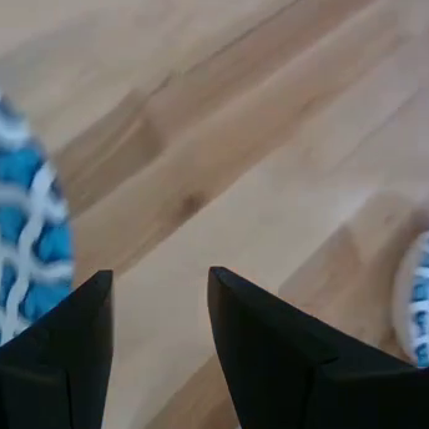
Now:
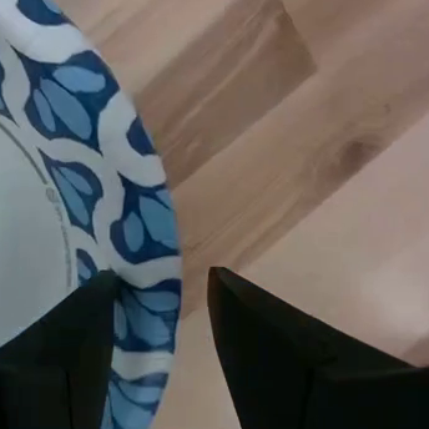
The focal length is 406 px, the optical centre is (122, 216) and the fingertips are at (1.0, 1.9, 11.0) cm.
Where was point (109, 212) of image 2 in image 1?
[32, 233]
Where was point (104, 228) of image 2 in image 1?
[26, 246]
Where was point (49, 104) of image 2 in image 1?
[2, 165]
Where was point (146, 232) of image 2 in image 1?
[54, 247]
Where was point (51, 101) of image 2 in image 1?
[4, 160]
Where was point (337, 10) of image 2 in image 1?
[180, 115]
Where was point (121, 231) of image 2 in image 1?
[38, 247]
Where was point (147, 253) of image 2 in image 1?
[53, 262]
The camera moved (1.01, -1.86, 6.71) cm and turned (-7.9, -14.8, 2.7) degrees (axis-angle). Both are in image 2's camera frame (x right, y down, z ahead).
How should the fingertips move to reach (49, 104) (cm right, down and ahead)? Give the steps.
In image 1: (2, 165)
Lens distortion: small
With the camera's turn undone = (2, 165) rotated by (7.9, 14.8, -2.7) degrees = (105, 113)
Parallax in x = 105 − 49 = 56 px
Pixels from centre = 105 − 122 = -17 px
Depth = (focal length × move right − pixels from centre × move ahead) ÷ parallax = (406 × 1.01 − (-17) × 6.71) ÷ 56 = (410.06 − (-114.07)) ÷ 56 = 524.13 ÷ 56 = 9.4 cm
Right of the camera = (x − centre x) × depth ÷ focal length = (49 − 122) × 9.4 ÷ 406 = -1.7 cm
Down from the camera = (y − centre y) × depth ÷ focal length = (104 − 216) × 9.4 ÷ 406 = -2.6 cm
From the fingertips = (right, down, depth) − fingertips = (-1.7, -2.6, 9.4) − (1.0, 1.9, 11.0) = (-2.7, -4.5, -1.6) cm
If I closed now, would that point be between the fingertips? no
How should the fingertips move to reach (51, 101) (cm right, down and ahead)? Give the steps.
In image 1: (4, 160)
Lens distortion: small
With the camera's turn undone = (4, 160) rotated by (7.9, 14.8, -2.7) degrees = (107, 108)
Parallax in x = 107 − 51 = 56 px
Pixels from centre = 107 − 122 = -15 px
Depth = (focal length × move right − pixels from centre × move ahead) ÷ parallax = (406 × 1.01 − (-15) × 6.71) ÷ 56 = (410.06 − (-100.65)) ÷ 56 = 510.71 ÷ 56 = 9.1 cm
Right of the camera = (x − centre x) × depth ÷ focal length = (51 − 122) × 9.1 ÷ 406 = -1.6 cm
Down from the camera = (y − centre y) × depth ÷ focal length = (101 − 216) × 9.1 ÷ 406 = -2.6 cm
From the fingertips = (right, down, depth) − fingertips = (-1.6, -2.6, 9.1) − (1.0, 1.9, 11.0) = (-2.6, -4.5, -1.9) cm
If I closed now, would that point be between the fingertips? no
